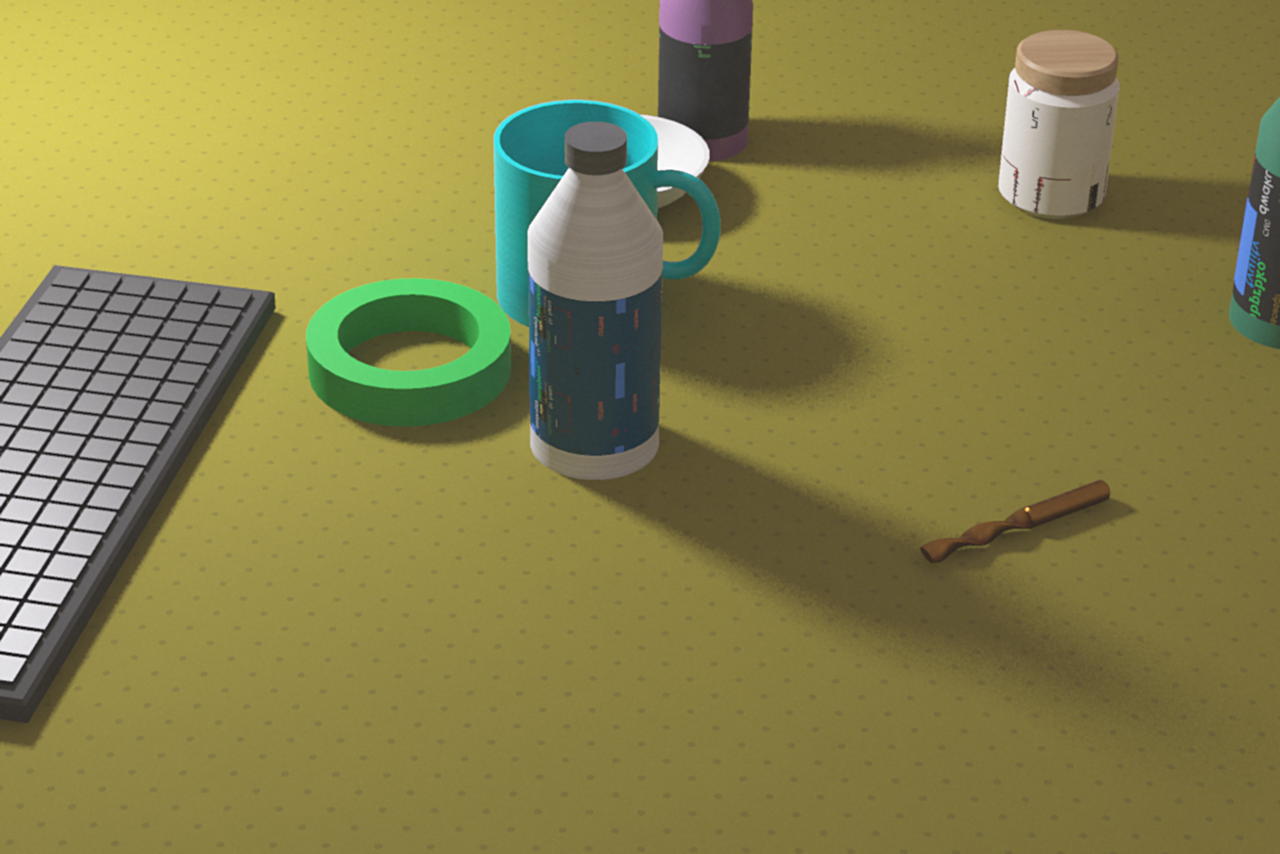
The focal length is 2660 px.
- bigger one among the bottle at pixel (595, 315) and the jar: bottle
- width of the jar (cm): 6
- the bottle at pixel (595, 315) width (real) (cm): 7
